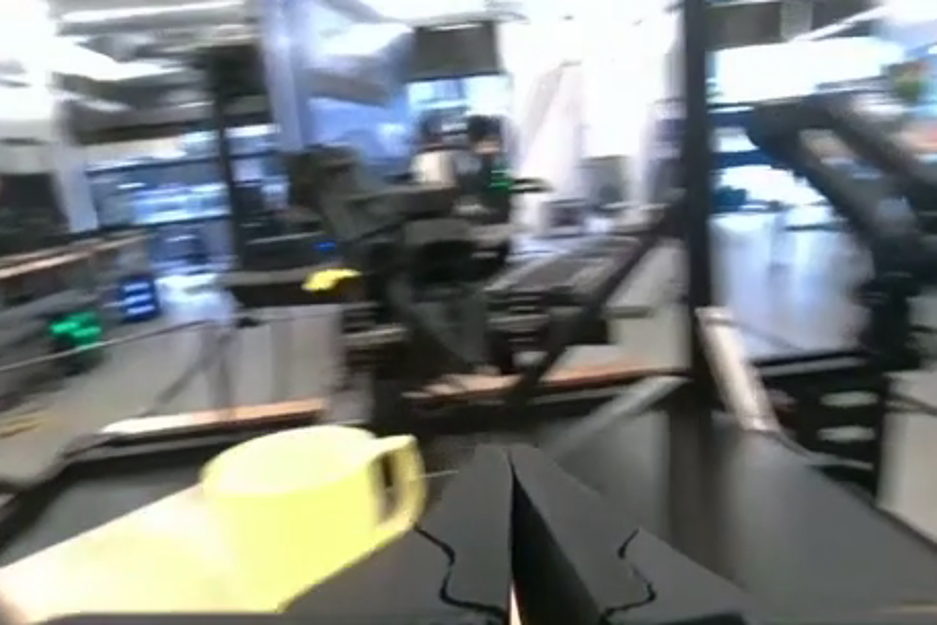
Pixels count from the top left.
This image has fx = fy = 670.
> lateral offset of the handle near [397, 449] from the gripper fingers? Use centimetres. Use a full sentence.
Measured left/right from the fingertips, the handle near [397, 449] sits 4.1 centimetres left.
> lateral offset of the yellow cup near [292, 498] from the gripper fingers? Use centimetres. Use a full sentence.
Measured left/right from the fingertips, the yellow cup near [292, 498] sits 8.6 centimetres left.
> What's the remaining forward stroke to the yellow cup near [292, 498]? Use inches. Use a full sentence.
Looking down the gripper's axis, the fingertips are behind the yellow cup near [292, 498] by 7.4 inches.
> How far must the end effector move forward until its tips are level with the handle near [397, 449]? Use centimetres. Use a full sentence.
The forward offset of the handle near [397, 449] from the gripper's fingertips along the gripper's pointing direction is 26.9 centimetres.
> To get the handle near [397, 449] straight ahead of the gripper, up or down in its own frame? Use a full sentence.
In the gripper frame, the vertical direction toward the handle near [397, 449] is down.
